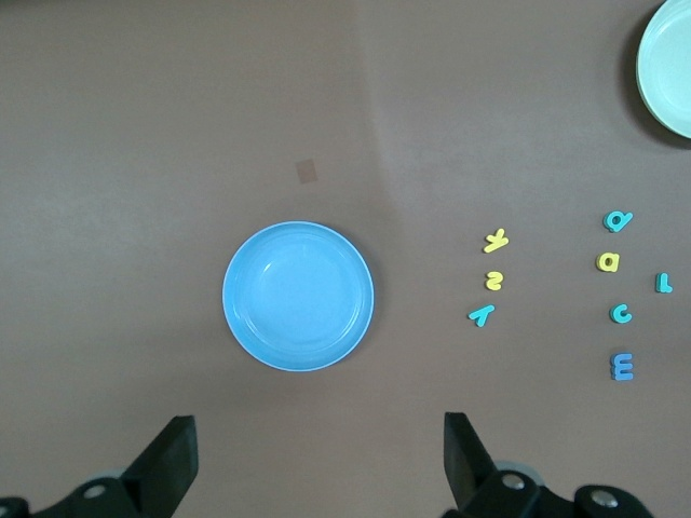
Side to side, the width of the blue plate at (298, 288) is about 19.8 cm.
The distance between the camera and the blue plate at (298, 288) comes out to 56.6 cm.
